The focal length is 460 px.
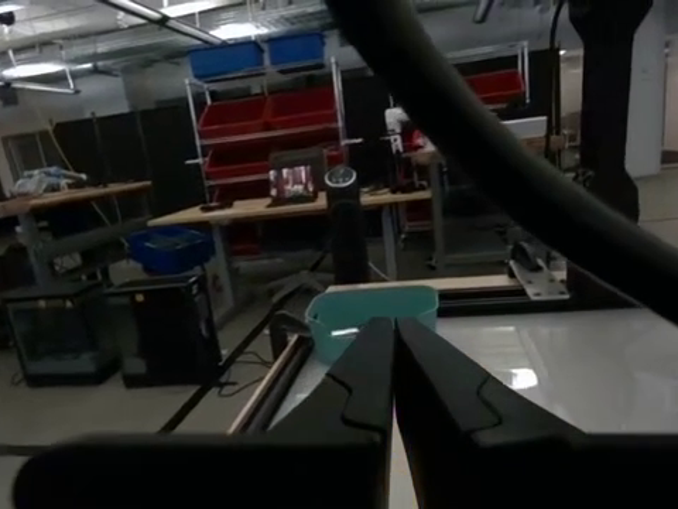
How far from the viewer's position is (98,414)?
2183mm

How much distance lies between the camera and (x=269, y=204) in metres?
3.080

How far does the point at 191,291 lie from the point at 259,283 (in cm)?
129.6

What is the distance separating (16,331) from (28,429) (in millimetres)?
699

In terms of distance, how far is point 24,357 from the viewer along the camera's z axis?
2606 millimetres

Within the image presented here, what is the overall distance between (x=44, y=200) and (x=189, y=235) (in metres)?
0.976

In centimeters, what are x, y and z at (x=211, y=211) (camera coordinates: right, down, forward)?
(-87.3, -29.3, 314.6)

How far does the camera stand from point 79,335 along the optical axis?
8.222ft

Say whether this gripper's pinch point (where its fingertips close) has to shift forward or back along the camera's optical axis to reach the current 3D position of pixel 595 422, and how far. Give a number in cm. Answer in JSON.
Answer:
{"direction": "forward", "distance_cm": 25.9}

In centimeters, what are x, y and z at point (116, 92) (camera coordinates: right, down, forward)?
(-231.3, -168.1, 478.1)

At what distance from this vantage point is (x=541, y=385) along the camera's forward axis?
16.97 inches

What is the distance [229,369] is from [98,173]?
2.717 m

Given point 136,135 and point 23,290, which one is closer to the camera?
point 23,290

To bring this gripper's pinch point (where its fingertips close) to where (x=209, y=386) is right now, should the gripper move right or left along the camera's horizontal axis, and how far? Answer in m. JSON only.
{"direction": "left", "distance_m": 0.664}

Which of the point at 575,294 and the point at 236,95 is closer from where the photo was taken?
the point at 575,294

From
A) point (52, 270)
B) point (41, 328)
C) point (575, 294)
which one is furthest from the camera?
point (52, 270)

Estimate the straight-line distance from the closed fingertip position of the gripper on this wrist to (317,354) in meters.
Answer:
0.458

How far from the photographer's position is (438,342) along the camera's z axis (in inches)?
3.45

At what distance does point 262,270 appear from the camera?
12.202 ft

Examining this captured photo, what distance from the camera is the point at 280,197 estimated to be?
307.8cm

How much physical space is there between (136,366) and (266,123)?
2.034m

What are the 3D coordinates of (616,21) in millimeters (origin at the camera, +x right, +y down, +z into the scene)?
(303, -254, 491)

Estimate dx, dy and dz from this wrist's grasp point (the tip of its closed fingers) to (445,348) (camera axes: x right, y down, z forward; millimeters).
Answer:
(8, -2, -24)

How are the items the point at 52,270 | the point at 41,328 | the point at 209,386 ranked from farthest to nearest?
the point at 52,270 → the point at 41,328 → the point at 209,386

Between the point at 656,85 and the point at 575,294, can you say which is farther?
the point at 656,85

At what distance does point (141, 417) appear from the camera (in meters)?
2.104

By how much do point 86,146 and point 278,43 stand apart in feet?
6.734
